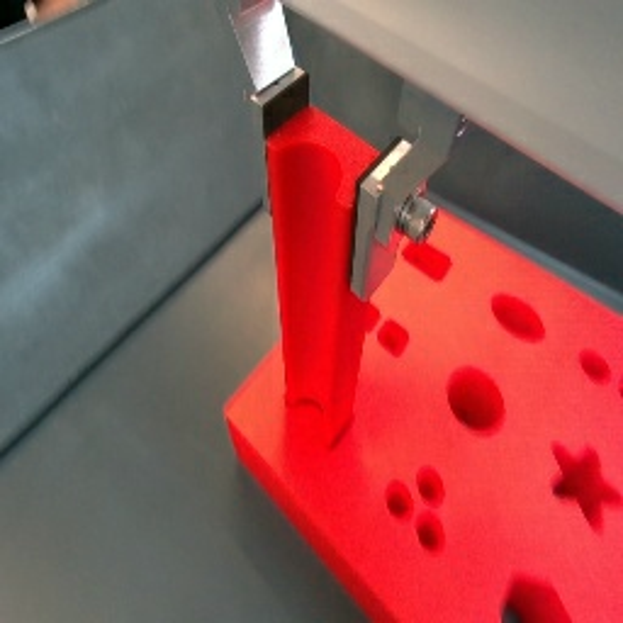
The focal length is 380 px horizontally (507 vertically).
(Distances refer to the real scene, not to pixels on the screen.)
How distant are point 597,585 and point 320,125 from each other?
0.701ft

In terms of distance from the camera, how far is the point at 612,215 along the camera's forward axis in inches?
12.70

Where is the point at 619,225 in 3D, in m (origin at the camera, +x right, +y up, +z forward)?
(0.269, 0.055, 0.322)

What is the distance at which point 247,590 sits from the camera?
23.6 cm

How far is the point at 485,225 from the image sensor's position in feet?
1.28

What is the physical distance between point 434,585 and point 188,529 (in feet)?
0.52

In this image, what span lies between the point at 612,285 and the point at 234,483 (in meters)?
0.35

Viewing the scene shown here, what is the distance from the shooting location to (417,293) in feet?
0.94

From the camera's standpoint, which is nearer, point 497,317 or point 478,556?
point 478,556

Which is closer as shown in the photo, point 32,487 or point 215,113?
point 32,487

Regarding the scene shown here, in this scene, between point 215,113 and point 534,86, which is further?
point 215,113

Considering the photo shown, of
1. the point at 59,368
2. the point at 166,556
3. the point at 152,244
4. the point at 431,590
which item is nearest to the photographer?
the point at 431,590

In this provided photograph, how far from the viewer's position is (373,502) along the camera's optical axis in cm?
21.2

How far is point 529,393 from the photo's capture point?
0.792 feet

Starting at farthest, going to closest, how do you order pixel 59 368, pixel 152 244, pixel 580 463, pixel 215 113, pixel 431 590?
pixel 215 113 > pixel 152 244 > pixel 59 368 > pixel 580 463 > pixel 431 590

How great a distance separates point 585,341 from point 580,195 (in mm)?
129

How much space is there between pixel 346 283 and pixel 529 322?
0.676 feet

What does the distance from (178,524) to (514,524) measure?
0.680ft

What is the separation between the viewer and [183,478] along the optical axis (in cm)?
27.2

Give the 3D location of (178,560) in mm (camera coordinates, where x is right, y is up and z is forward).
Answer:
(-82, -122, 245)

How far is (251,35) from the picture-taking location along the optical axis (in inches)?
4.60

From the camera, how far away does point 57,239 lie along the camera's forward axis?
318 mm

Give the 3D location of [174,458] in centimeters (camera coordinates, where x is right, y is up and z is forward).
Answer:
(-9.6, -8.2, 27.9)
